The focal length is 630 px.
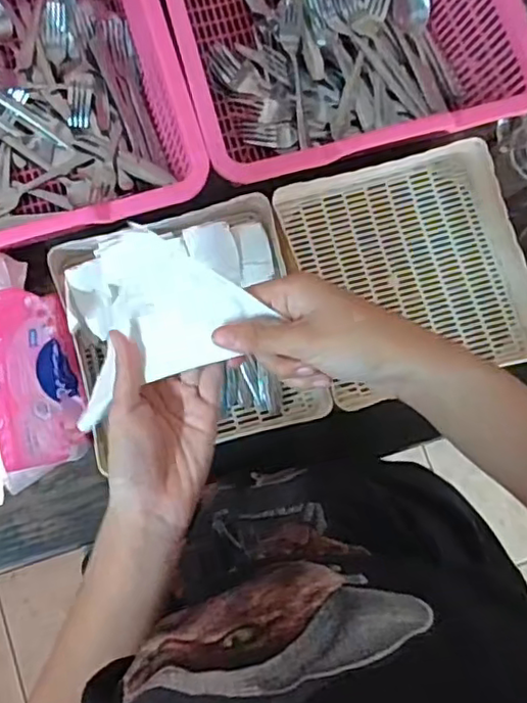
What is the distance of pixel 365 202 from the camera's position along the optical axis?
25.45 inches

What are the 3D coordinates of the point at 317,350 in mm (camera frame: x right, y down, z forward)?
(27, -1, 349)

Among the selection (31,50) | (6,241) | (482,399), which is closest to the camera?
(482,399)

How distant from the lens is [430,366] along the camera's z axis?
338 mm

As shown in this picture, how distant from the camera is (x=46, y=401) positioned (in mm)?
521

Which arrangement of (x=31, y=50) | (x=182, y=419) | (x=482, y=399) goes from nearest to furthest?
(x=482, y=399)
(x=182, y=419)
(x=31, y=50)

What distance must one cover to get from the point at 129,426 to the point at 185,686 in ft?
0.458

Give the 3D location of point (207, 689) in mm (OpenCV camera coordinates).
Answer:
(-24, 137, 273)

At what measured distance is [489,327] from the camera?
64.9 centimetres

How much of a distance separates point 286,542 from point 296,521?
0.066 feet

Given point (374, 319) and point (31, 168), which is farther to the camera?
point (31, 168)

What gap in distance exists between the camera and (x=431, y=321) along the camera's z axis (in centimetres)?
65.0

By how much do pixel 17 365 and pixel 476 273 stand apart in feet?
1.462

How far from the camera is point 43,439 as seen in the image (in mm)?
511

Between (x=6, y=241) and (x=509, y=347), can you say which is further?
(x=509, y=347)

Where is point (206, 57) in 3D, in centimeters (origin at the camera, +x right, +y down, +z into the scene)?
(-5.9, -30.4, 62.5)

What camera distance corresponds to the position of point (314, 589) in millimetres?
318

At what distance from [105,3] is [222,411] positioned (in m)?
0.436

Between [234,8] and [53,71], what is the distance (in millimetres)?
209

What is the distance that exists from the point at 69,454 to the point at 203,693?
297mm

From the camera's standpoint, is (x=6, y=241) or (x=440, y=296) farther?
(x=440, y=296)

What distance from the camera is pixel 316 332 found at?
1.132ft

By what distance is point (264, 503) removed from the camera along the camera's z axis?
18.27 inches
